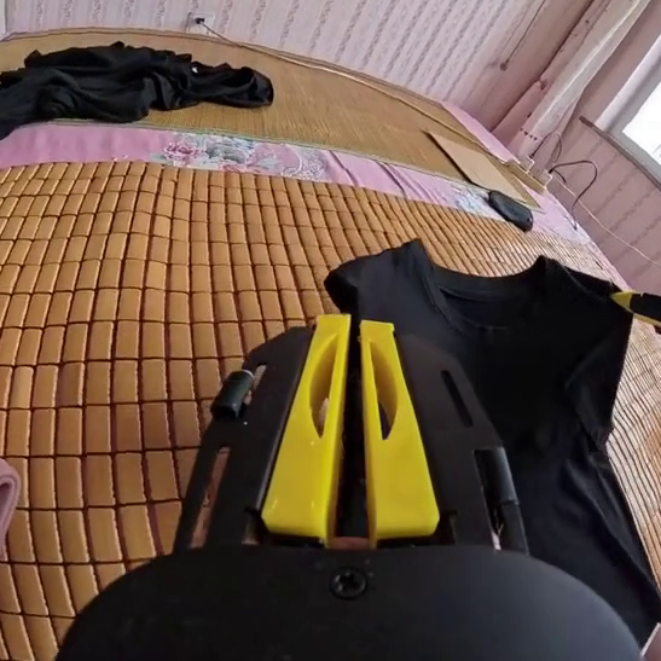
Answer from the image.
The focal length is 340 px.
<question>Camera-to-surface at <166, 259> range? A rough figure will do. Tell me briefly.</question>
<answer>Its depth is about 0.36 metres.</answer>
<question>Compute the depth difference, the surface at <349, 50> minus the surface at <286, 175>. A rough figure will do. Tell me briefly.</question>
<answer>By about 0.68 metres.</answer>
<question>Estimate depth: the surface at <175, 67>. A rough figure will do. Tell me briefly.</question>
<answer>0.58 metres from the camera.</answer>
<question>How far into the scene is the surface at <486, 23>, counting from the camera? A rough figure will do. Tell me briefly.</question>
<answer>About 1.16 metres.</answer>
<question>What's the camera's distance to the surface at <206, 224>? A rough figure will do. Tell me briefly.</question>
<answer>Estimated at 0.42 metres.</answer>
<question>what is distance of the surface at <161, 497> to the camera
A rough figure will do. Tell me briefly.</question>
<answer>Maybe 0.23 metres.</answer>
